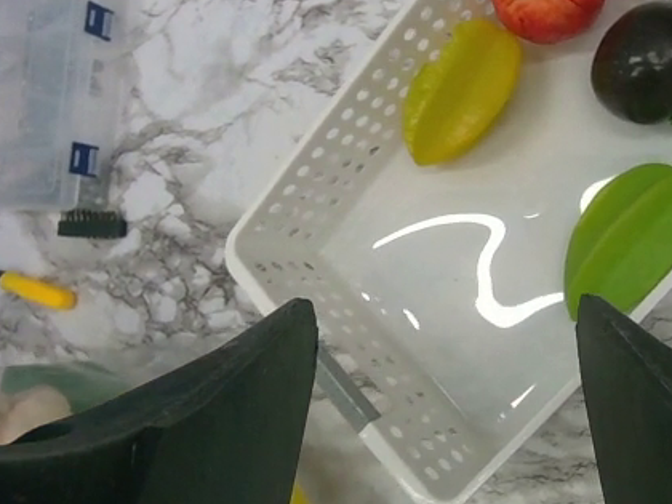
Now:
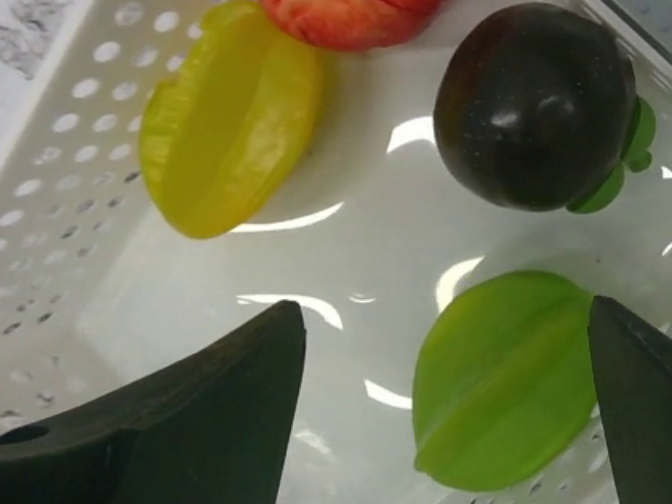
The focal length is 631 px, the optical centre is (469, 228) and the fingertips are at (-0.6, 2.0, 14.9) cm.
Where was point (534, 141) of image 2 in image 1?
[653, 72]
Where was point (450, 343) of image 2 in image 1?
[593, 218]
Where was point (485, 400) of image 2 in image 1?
[620, 237]
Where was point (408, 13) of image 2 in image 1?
[580, 9]
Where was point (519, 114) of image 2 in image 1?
[644, 56]
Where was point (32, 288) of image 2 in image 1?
[300, 220]
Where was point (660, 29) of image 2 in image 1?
out of view
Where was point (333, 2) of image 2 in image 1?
[541, 1]
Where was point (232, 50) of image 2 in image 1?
[472, 43]
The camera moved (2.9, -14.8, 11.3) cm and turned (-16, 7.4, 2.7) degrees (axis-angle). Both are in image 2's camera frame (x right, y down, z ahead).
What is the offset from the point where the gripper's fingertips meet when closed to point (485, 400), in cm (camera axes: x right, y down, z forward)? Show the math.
Same point in image 1: (620, 237)
Lens distortion: small
With the camera's turn undone = (620, 237) rotated by (16, -7.4, -2.7) degrees = (535, 53)
Shift in y = 53 - 400 = -347 px
Pixels from centre = 53 - 228 = -175 px
Depth = (focal length × move down - pixels from centre × move ahead) / shift = (631 × (-14.8) - (-175) × 11.3) / (-347) = (-9338.8 - (-1977.5)) / (-347) = -7361.3 / (-347) = 21.2 cm
Right of the camera = (x - centre x) × depth / focal length = (485 - 469) × 21.2 / 631 = 0.5 cm
Down from the camera = (y - centre y) × depth / focal length = (400 - 228) × 21.2 / 631 = 5.8 cm
From the fingertips = (right, down, depth) - fingertips = (0.5, 5.8, 21.2) - (-0.6, 2.0, 14.9) = (1.1, 3.8, 6.3) cm
Between the fingers? no
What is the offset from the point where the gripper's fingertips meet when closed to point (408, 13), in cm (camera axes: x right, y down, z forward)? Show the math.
Same point in image 1: (580, 9)
Lens distortion: small
With the camera's turn undone = (580, 9) rotated by (16, -7.4, -2.7) degrees = (491, -215)
Shift in y = -215 - 13 = -228 px
Pixels from centre = -215 - 228 = -443 px
Depth = (focal length × move down - pixels from centre × move ahead) / shift = (631 × (-14.8) - (-443) × 11.3) / (-228) = (-9338.8 - (-5005.9)) / (-228) = -4332.9 / (-228) = 19.0 cm
Right of the camera = (x - centre x) × depth / focal length = (408 - 469) × 19.0 / 631 = -1.8 cm
Down from the camera = (y - centre y) × depth / focal length = (13 - 228) × 19.0 / 631 = -6.5 cm
From the fingertips = (right, down, depth) - fingertips = (-1.8, -6.5, 19.0) - (-0.6, 2.0, 14.9) = (-1.2, -8.5, 4.1) cm
Between the fingers? no
